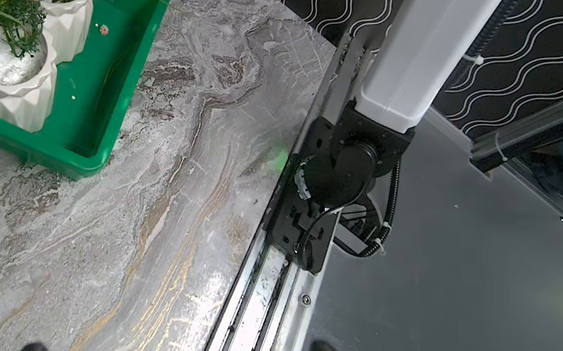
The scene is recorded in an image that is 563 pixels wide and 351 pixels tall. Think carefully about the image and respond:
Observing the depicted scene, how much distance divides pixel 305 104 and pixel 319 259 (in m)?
0.211

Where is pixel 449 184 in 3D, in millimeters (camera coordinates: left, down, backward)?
(-242, 9, -673)

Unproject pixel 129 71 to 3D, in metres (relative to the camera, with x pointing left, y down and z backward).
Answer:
(0.149, -0.097, -0.349)

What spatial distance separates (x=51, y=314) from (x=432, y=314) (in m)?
0.445

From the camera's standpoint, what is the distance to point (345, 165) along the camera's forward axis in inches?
16.35

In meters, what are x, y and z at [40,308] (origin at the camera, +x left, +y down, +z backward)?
(0.198, 0.105, -0.284)

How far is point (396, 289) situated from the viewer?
1.718 feet

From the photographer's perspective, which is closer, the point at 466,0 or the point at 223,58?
the point at 466,0

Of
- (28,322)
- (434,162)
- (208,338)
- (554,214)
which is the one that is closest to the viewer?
(28,322)

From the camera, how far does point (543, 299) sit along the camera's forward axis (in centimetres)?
68.3

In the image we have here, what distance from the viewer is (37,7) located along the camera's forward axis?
0.831 feet

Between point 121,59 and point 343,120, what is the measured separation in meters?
0.253

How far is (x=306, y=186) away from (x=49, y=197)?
287 millimetres

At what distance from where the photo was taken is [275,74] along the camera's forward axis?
0.555 m

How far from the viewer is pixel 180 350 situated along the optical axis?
0.344 m

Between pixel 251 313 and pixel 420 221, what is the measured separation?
0.985ft

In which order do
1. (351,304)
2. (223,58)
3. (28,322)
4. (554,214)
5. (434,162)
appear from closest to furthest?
(28,322) < (351,304) < (223,58) < (434,162) < (554,214)

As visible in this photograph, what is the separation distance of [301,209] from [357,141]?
0.112 m

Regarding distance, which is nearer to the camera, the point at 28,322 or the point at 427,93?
the point at 28,322

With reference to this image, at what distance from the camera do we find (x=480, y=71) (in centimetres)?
67.0

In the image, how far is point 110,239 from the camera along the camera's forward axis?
338 mm

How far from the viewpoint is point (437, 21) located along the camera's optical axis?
1.019 ft

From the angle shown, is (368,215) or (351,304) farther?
(368,215)
